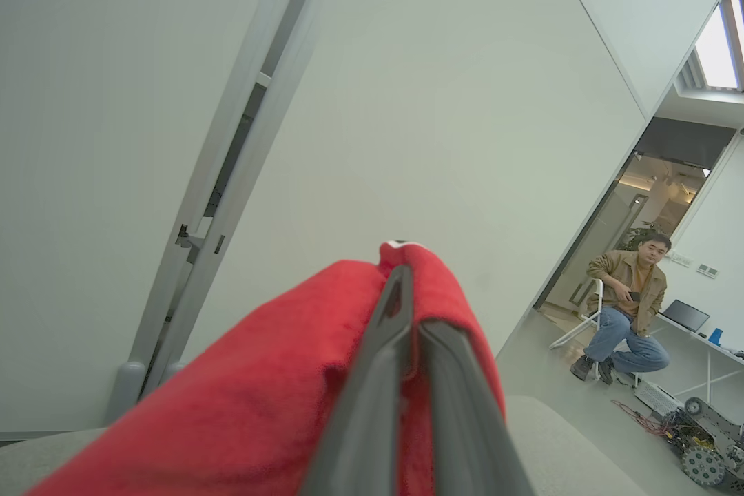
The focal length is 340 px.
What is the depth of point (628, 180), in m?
3.405
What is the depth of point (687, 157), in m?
2.890
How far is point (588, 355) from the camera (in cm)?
242.7
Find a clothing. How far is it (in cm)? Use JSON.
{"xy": [646, 359], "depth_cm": 238.8}
